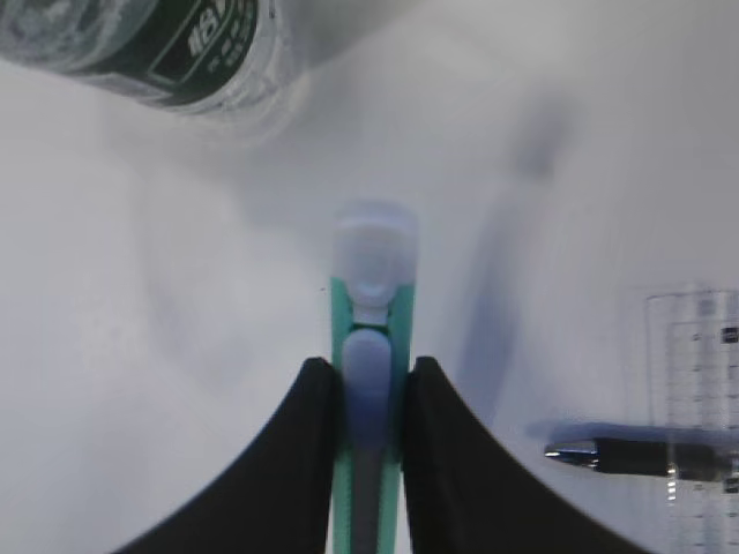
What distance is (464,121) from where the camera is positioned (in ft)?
0.651

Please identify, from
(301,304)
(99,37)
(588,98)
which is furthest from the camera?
(301,304)

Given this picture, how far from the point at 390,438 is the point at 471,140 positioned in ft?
0.395

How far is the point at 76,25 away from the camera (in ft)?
0.364

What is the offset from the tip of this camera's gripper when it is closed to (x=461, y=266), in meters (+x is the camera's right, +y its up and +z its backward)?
(0.034, 0.021, -0.083)

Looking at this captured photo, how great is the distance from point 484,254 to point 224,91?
10.3 centimetres

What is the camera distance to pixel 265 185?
0.211m

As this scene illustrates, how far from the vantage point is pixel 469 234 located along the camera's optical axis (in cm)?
20.2

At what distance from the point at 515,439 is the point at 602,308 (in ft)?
0.186

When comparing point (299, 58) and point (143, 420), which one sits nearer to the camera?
point (299, 58)

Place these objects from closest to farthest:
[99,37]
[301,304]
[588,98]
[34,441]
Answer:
1. [99,37]
2. [588,98]
3. [301,304]
4. [34,441]

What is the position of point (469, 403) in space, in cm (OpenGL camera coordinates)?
(3.6, -5.5, -20.9)

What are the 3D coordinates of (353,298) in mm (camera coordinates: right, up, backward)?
(-3, -8, -100)

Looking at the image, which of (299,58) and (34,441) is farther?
(34,441)

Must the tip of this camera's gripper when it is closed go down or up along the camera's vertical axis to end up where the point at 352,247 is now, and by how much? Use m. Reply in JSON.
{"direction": "up", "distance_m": 0.027}

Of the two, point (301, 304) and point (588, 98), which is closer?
point (588, 98)

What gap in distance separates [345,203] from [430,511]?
0.138 m

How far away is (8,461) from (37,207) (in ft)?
0.353

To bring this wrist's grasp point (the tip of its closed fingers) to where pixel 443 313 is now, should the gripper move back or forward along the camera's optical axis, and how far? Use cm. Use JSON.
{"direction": "forward", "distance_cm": 8.6}

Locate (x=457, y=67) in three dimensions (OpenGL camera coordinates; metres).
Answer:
(0.030, 0.065, -0.197)

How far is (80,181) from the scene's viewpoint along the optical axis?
221 millimetres

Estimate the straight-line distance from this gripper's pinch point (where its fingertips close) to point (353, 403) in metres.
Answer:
0.015

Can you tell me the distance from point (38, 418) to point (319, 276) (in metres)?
0.133

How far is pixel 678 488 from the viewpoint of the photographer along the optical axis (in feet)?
0.661

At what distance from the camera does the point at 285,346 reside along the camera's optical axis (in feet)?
0.709

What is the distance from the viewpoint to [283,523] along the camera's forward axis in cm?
6.5

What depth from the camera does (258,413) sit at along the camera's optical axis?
220 mm
